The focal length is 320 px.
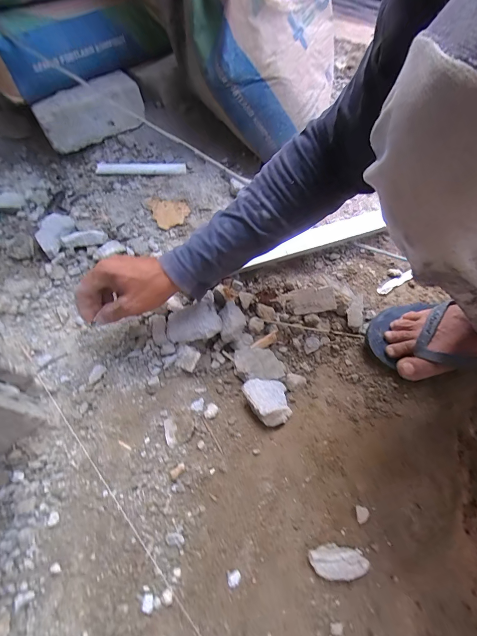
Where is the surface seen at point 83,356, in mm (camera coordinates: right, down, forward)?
(-238, 59, 489)

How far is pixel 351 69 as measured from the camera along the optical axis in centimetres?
94.4

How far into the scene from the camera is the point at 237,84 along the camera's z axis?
557 mm

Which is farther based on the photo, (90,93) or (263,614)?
(90,93)

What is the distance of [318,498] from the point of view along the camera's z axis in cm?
37.3

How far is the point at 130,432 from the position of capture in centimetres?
42.0

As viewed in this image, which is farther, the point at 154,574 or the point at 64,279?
the point at 64,279

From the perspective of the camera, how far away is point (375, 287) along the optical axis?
54.6 cm

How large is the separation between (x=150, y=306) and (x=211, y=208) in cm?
29.1

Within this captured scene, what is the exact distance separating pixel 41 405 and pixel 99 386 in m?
0.075

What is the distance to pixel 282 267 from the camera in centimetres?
57.3

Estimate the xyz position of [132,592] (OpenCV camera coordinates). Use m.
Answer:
(-0.114, 0.295, 0.341)

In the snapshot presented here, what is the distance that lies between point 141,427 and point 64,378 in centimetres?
14.7

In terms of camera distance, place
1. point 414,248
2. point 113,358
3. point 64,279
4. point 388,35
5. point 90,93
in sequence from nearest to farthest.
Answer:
1. point 414,248
2. point 388,35
3. point 113,358
4. point 64,279
5. point 90,93

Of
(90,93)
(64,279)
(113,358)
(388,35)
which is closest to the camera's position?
(388,35)

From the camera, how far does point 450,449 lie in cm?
41.2

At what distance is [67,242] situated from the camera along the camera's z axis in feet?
1.824

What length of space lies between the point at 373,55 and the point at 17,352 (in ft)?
1.796

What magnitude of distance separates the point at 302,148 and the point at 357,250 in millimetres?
272

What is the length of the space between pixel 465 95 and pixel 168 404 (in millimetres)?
416

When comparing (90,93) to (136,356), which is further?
(90,93)

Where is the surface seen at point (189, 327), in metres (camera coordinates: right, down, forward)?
(-0.072, 0.014, 0.464)

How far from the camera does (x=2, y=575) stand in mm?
343
